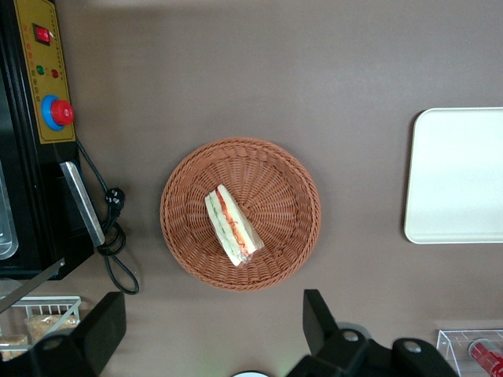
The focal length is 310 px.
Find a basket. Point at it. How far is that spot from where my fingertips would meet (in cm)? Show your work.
Where the fingertips would meet: at (231, 290), depth ≈ 16.3 cm
Basket: at (283, 196), depth ≈ 59.0 cm
Forward = object depth - fingertip depth = 59.0 - 16.3 = 42.7 cm
Right of the fingertips ≈ 6.9 cm
Down from the fingertips ≈ -4.5 cm
Straight-line distance = sqrt(forward^2 + right^2 + down^2) = sqrt(42.7^2 + 6.9^2 + (-4.5)^2) = 43.5 cm
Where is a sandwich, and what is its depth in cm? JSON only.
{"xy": [233, 225], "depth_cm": 51.9}
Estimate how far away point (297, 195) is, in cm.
58.3
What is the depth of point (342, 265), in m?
0.64
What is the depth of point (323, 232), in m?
0.62
